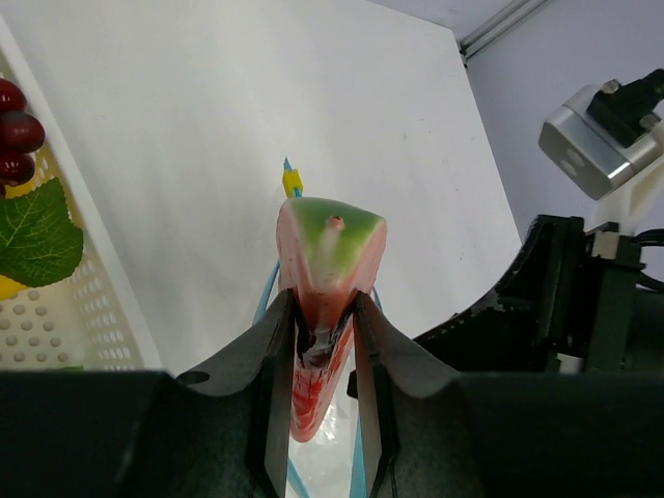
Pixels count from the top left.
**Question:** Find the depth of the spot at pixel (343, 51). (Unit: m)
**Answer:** roughly 0.540 metres

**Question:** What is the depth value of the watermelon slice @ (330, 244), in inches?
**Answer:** roughly 5.1 inches

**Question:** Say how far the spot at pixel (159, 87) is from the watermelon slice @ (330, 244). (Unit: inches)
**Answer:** roughly 13.0 inches

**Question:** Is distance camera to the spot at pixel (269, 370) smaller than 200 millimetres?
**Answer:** yes

